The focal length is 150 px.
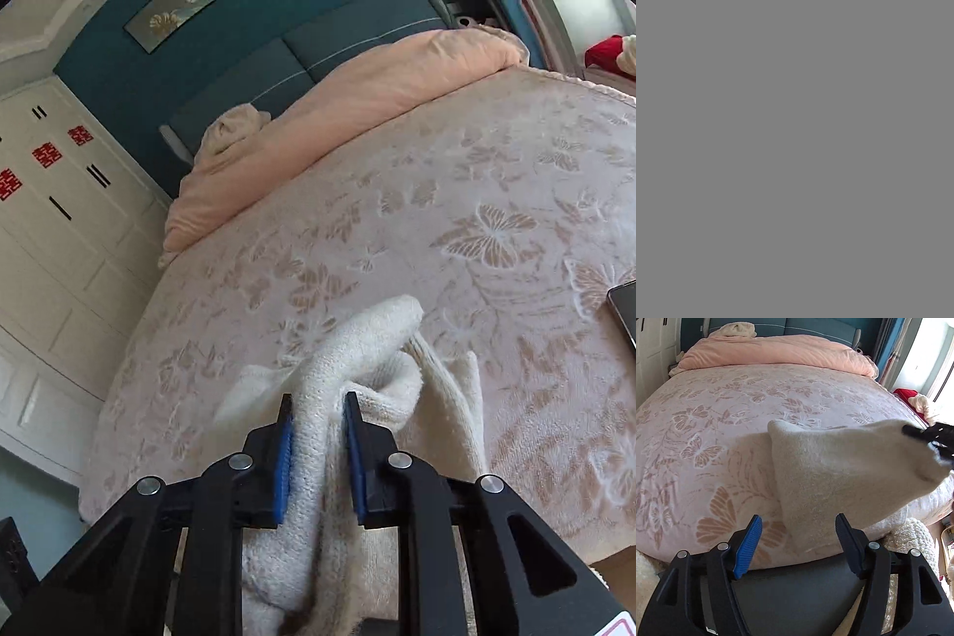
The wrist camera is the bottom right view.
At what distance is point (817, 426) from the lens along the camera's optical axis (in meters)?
0.398

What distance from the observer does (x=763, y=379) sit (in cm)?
57.2

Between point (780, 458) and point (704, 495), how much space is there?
0.483ft

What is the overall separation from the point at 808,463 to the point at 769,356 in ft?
3.113

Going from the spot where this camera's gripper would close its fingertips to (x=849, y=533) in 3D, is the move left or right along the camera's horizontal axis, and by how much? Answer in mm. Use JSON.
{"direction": "right", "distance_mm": 31}

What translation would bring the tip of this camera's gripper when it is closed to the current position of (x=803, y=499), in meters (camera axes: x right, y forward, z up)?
(0.009, 0.077, 0.004)

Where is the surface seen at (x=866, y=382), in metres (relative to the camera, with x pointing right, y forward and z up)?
(0.621, 1.010, 0.828)

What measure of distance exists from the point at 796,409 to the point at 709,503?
360mm

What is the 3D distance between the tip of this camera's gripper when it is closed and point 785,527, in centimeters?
10.7

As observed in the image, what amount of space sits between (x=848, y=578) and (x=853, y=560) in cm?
21.0

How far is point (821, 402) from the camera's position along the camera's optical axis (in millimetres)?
506

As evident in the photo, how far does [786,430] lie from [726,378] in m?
0.556

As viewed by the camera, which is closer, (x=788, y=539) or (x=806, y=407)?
(x=788, y=539)

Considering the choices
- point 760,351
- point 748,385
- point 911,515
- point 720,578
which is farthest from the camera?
point 760,351

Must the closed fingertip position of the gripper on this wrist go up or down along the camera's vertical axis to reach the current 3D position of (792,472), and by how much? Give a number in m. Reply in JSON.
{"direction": "up", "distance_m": 0.041}

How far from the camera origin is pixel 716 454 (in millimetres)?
281

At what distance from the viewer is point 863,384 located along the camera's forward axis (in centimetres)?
91.8

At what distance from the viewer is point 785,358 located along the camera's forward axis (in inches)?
31.26

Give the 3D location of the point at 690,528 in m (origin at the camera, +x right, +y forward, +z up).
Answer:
(-0.168, 0.188, -0.082)

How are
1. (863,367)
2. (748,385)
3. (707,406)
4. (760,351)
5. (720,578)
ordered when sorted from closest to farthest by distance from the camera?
(720,578), (707,406), (748,385), (760,351), (863,367)

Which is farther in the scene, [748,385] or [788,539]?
[748,385]

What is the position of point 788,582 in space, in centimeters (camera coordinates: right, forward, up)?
(-1.1, 20.2, -17.1)

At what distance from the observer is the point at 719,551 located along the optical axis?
66mm

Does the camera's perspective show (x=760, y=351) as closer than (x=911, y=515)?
No

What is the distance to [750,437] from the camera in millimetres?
326

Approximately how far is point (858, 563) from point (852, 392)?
0.867m

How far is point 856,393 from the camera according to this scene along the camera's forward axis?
70.4cm
